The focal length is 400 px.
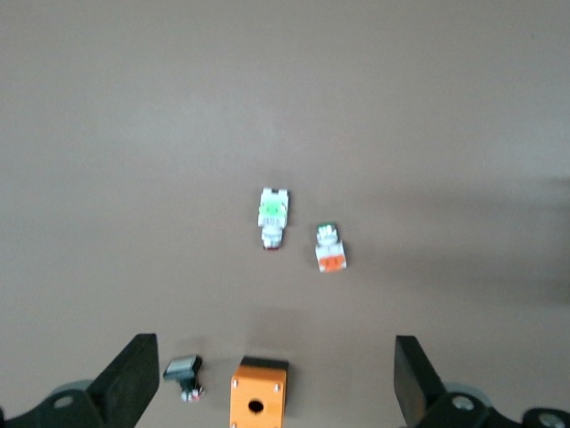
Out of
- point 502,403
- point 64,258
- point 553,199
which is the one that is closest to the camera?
point 553,199

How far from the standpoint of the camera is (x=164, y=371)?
60.6 centimetres

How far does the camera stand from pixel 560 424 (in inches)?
3.65

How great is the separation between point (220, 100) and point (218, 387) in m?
0.430

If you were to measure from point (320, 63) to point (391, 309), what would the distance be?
358 mm

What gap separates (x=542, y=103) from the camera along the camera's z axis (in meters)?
0.508

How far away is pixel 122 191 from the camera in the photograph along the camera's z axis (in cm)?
60.5

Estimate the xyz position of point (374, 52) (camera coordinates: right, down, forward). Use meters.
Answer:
(0.121, -0.218, 0.530)

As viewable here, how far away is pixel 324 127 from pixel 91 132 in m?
0.344

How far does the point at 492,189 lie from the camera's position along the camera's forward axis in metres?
0.530

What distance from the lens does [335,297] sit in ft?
1.902

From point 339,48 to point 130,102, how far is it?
1.013 ft

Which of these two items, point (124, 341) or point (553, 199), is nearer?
point (553, 199)

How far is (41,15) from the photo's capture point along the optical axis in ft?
1.934

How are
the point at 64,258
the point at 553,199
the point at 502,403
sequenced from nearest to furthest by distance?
the point at 553,199 < the point at 502,403 < the point at 64,258

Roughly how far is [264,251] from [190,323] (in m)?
0.163

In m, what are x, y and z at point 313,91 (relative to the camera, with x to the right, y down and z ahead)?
(0.040, -0.168, 0.548)

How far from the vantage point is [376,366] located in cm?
58.4

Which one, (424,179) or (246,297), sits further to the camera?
(246,297)

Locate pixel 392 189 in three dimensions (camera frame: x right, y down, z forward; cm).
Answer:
(14.9, -3.5, 54.9)

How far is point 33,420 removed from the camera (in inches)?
4.16

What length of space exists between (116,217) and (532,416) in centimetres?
60.3
